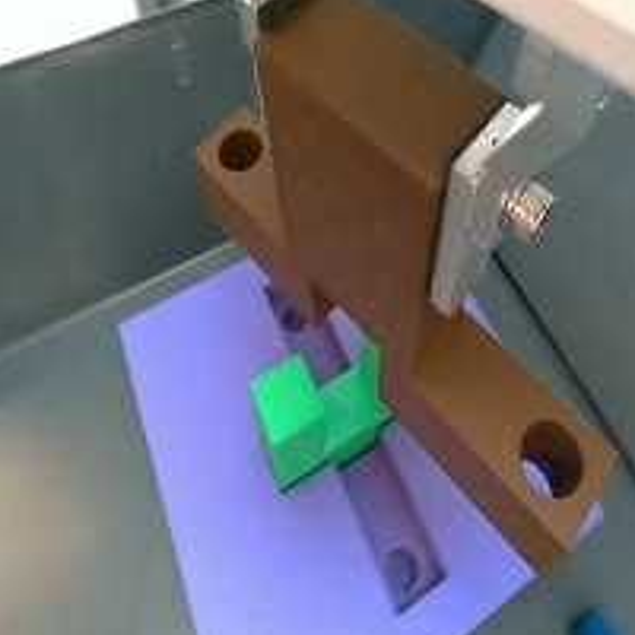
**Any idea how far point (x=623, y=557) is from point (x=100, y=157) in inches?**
Just about 16.7 inches.

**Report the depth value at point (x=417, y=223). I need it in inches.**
Somewhere near 4.6 inches.

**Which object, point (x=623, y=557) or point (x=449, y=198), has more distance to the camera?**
That would be point (x=623, y=557).

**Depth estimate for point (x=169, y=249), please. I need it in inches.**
Roughly 16.5 inches.

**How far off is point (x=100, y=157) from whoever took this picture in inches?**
Somewhere near 14.2 inches.

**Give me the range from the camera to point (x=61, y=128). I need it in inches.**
About 13.4 inches from the camera.

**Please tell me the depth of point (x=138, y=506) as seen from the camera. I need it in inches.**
13.7 inches or so.

